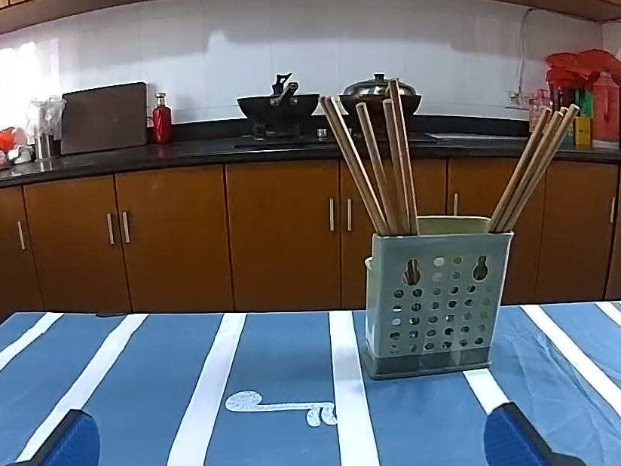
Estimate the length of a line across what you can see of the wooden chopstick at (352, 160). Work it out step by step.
Actual size ≈ 12.5 cm
Edge pixels: (327, 95), (382, 234)
Apparent size = sqrt((382 - 327)^2 + (234 - 95)^2) = 149 px
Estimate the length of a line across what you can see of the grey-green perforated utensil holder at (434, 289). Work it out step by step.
Actual size ≈ 15.5 cm
Edge pixels: (436, 372), (440, 216)
Apparent size = sqrt((440 - 436)^2 + (372 - 216)^2) = 156 px
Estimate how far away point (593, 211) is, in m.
1.580
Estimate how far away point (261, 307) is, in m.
1.664
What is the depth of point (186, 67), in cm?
189.3
